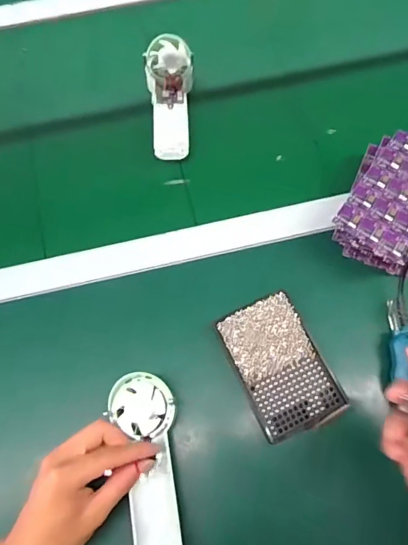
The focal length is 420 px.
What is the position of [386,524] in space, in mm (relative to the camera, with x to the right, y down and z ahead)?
(171, 236, 397)

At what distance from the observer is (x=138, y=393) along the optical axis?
40.7cm

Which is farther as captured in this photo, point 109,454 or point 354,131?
point 354,131

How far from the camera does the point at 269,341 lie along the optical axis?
0.448 m

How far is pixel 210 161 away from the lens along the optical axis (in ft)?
1.810

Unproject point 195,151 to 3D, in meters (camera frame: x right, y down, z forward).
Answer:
(-0.011, -0.159, 0.556)

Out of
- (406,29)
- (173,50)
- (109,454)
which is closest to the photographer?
(109,454)

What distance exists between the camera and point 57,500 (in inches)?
13.67

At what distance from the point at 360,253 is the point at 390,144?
0.411 feet

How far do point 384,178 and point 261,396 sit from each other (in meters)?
0.263

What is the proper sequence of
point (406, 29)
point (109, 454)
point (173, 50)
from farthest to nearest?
point (406, 29) > point (173, 50) > point (109, 454)

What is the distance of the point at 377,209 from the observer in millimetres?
447

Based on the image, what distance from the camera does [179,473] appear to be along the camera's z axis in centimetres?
44.3

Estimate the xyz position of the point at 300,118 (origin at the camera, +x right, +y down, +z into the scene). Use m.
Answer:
(0.131, -0.209, 0.577)

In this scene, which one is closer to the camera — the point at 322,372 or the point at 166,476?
the point at 166,476

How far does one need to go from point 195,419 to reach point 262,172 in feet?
1.023

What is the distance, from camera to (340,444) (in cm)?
43.6

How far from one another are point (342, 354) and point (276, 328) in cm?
8.7

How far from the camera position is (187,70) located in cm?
57.1

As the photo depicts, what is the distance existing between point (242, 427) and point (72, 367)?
212 millimetres

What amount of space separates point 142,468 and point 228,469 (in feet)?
0.350

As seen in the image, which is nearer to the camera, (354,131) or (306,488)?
(306,488)

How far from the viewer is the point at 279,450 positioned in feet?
1.464
